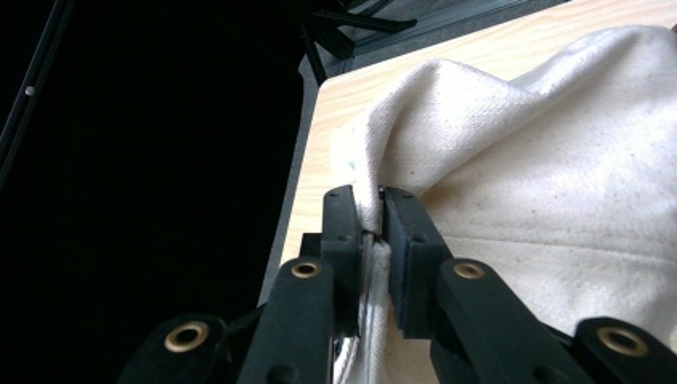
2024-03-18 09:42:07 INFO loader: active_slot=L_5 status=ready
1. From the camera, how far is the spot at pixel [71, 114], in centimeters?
Approx. 97.3 centimeters.
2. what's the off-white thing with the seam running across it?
it's a piece of thick cloth, maybe a towel or a canvas bag.
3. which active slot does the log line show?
the active slot is L_5.
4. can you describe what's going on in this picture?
a black two-fingered gripper is pinching the edge of some off-white cloth over a light wood-look tabletop. the left side of the view is mostly very dark, and there are some black legs or supports on a grey floor near the top.
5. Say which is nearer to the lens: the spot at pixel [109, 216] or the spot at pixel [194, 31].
The spot at pixel [109, 216].
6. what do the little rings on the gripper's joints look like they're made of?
brass or a similar gold-coloured metal
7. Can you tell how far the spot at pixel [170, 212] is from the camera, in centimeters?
Approx. 116.3 centimeters.
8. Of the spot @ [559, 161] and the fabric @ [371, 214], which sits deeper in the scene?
The spot @ [559, 161].
